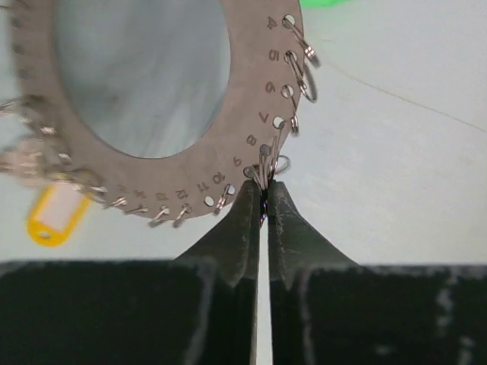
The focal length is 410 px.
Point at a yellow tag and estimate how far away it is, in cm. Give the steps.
Location: (60, 205)
Edges: (36, 202), (74, 227)
Span in pixels = sqrt((74 - 36)^2 + (227 - 202)^2) = 45 px
Actual span: about 2.2 cm
Distance from the camera = focal length * actual span / span in pixels = 410 * 2.2 / 45 = 20.0 cm
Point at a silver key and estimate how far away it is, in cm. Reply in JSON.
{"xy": [19, 162], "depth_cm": 19.8}
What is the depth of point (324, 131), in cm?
21.1
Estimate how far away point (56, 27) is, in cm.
18.1
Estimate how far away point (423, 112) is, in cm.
21.4
